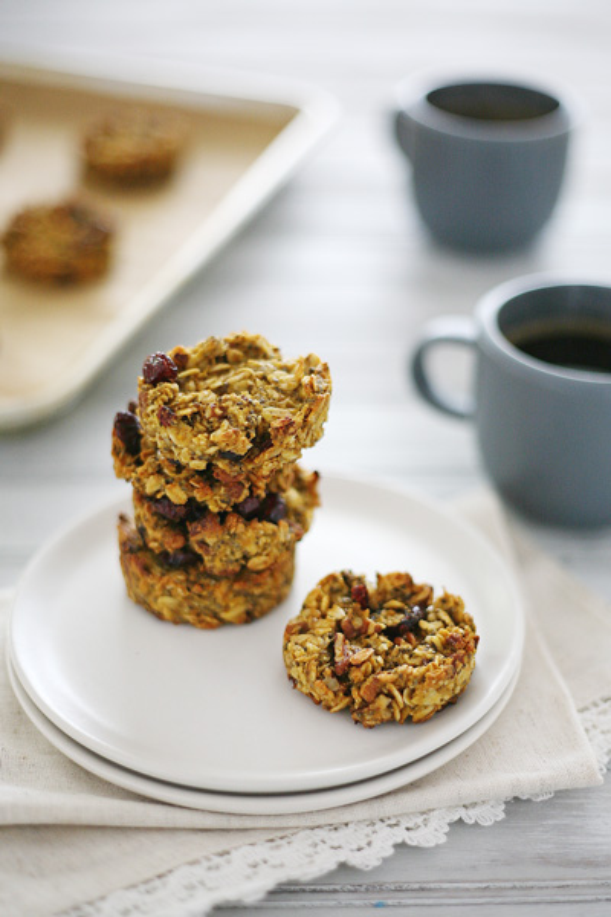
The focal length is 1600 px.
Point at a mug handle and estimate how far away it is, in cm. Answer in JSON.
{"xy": [419, 362], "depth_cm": 71.2}
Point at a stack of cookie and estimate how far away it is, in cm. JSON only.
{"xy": [217, 477], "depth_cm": 53.9}
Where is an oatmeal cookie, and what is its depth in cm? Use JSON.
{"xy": [381, 648], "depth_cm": 53.5}
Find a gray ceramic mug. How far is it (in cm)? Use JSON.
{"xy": [483, 158], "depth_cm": 83.5}
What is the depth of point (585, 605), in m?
0.611
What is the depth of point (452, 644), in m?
0.535
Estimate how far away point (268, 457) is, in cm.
53.5
